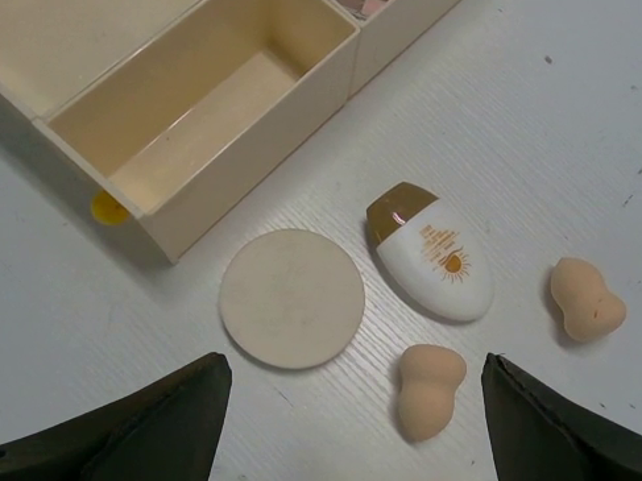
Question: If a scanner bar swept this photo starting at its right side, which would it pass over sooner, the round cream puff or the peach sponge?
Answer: the peach sponge

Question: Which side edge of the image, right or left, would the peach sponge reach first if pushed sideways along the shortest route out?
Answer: right

